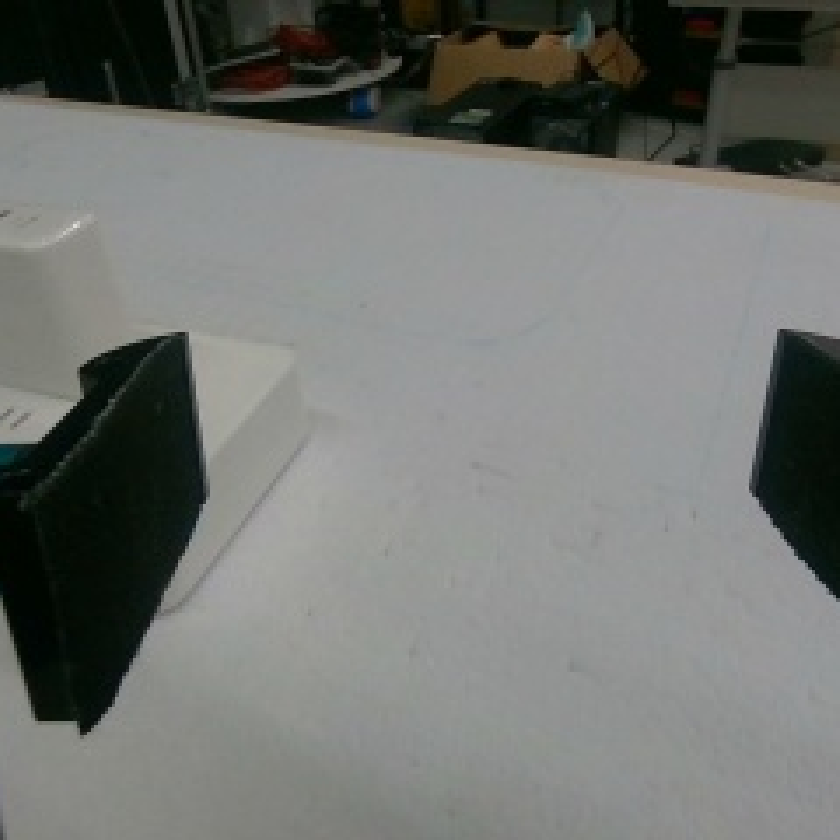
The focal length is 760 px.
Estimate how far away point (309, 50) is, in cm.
310.2
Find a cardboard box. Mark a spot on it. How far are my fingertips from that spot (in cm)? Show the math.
Where the fingertips would meet: at (479, 462), depth ~ 11.2 cm
Cardboard box: at (488, 50), depth ~ 251.1 cm
Ahead = object depth - fingertip depth = 251.1 - 11.2 = 239.9 cm
Right of the fingertips ~ 21.9 cm
Down from the fingertips ~ -122.4 cm
Distance = sqrt(ahead**2 + right**2 + down**2) = sqrt(239.9**2 + 21.9**2 + (-122.4)**2) = 270.2 cm
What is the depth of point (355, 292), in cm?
33.4
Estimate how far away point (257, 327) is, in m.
0.313
